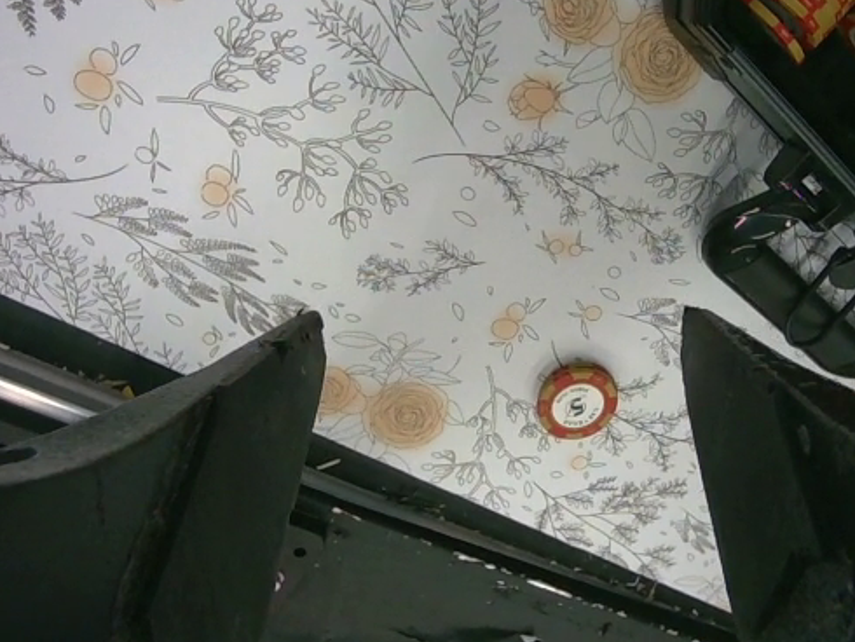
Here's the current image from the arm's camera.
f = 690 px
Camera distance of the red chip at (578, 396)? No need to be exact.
33 centimetres
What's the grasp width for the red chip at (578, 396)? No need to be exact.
4 centimetres
